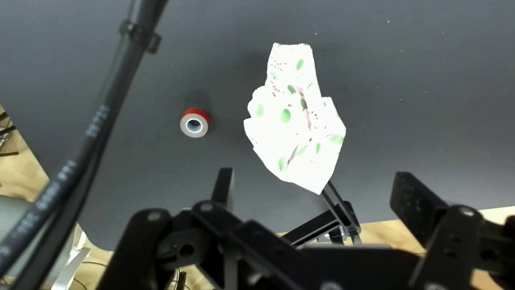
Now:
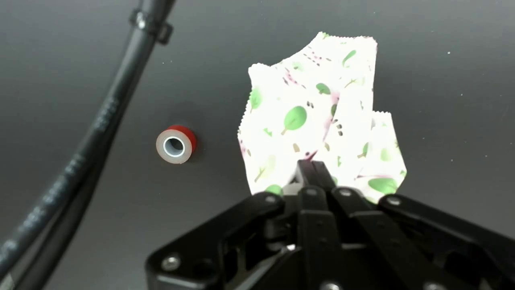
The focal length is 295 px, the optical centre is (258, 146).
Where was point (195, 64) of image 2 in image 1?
[199, 61]
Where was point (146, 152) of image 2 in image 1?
[173, 132]
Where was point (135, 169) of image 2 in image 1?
[166, 146]
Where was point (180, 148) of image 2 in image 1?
[198, 125]
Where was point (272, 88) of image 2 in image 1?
[268, 103]
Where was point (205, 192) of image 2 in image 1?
[222, 154]
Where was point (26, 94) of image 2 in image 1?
[72, 103]
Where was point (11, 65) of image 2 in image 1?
[55, 83]
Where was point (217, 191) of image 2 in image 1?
[231, 152]
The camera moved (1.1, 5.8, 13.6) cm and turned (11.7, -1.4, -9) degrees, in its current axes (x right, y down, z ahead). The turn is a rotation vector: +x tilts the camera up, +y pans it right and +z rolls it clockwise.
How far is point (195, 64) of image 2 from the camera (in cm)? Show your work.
In image 1: (199, 61)
Lens distortion: small
Without the rotation = (199, 61) rotated by (-11.7, 1.4, 9) degrees = (217, 116)
Disparity in y = 116 − 64 = 52 px
Pixels from centre = 116 − 146 = -30 px
Depth = (focal length × move down − pixels from centre × move ahead) ÷ disparity = (295 × 5.8 − (-30) × 13.6) ÷ 52 = (1711 − (-408)) ÷ 52 = 2119 ÷ 52 = 40.8 cm
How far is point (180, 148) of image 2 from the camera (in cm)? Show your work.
In image 1: (198, 125)
Lens distortion: small
Without the rotation = (198, 125) rotated by (-11.7, 1.4, 9) degrees = (205, 177)
Disparity in y = 177 − 148 = 29 px
Pixels from centre = 177 − 146 = 31 px
Depth = (focal length × move down − pixels from centre × move ahead) ÷ disparity = (295 × 5.8 − 31 × 13.6) ÷ 29 = (1711 − 421.6) ÷ 29 = 1289.4 ÷ 29 = 44.5 cm
